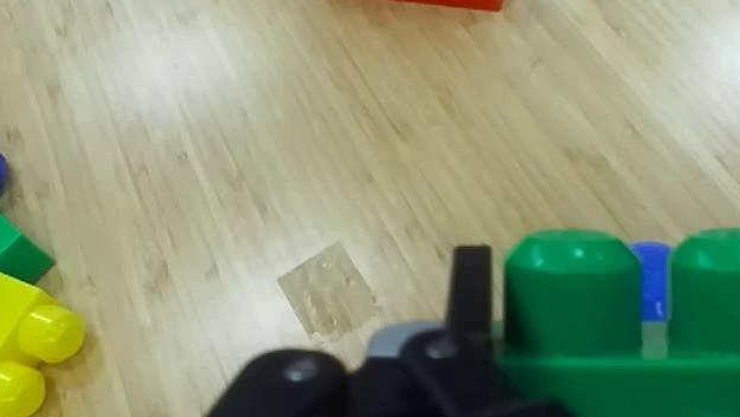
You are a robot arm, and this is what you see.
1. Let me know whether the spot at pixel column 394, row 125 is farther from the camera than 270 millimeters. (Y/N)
Y
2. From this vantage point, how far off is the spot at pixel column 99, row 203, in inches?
21.1
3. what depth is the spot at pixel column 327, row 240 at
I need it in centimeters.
47.7
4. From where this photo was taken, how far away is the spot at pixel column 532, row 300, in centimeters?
15.4
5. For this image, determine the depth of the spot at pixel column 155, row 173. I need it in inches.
21.2
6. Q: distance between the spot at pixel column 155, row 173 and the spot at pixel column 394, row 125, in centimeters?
14.5
